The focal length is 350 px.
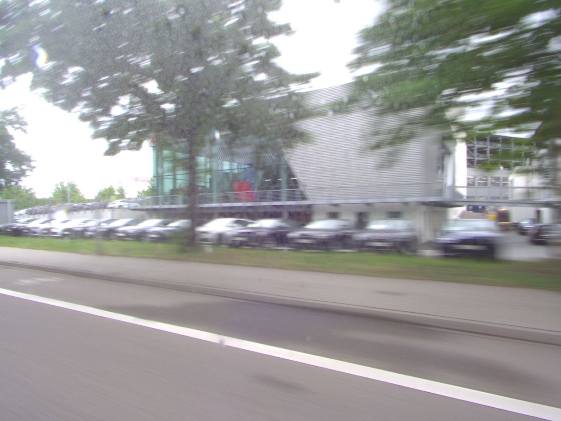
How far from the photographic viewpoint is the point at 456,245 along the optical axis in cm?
1052

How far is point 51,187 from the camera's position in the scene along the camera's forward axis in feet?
68.8

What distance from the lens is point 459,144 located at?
33.1ft

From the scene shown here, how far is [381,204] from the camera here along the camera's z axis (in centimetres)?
2745

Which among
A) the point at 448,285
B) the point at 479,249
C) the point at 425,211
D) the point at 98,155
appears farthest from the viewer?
the point at 425,211

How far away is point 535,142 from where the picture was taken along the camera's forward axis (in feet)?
34.8

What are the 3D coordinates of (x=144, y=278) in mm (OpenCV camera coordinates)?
(-3205, 1548, 8185)

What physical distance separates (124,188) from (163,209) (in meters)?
27.5

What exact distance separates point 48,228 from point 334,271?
21310 millimetres

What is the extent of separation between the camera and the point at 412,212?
2630cm

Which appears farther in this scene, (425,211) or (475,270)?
(425,211)

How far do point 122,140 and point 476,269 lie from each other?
46.3 ft

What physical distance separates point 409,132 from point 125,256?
32.4 ft

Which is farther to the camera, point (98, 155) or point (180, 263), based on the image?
point (98, 155)

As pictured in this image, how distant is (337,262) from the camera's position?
9.35 m

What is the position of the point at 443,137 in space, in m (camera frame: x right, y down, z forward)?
(4.55, -1.96, 9.97)

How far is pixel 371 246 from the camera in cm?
1194

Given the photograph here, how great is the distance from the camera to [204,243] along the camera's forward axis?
599 inches

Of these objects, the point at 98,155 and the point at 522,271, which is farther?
the point at 98,155

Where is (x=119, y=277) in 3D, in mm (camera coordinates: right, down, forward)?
(-3999, 1591, 8612)

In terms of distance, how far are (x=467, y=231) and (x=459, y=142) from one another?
2766 millimetres

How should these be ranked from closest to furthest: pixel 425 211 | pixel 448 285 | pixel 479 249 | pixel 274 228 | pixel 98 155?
pixel 448 285 → pixel 479 249 → pixel 98 155 → pixel 274 228 → pixel 425 211

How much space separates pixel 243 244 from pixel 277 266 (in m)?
5.36
